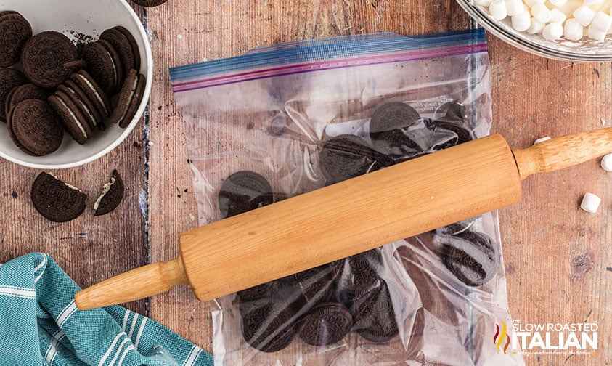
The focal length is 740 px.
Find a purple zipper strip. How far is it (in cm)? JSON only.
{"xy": [327, 65], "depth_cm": 62.1}
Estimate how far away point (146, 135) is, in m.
0.640
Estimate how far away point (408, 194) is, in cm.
54.2
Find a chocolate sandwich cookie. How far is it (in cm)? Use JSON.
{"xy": [345, 158], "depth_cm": 59.2}
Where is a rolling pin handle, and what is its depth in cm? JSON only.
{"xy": [133, 285], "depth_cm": 54.6}
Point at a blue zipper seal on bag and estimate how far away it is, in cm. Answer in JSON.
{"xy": [324, 57], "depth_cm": 62.1}
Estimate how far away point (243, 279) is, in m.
0.554
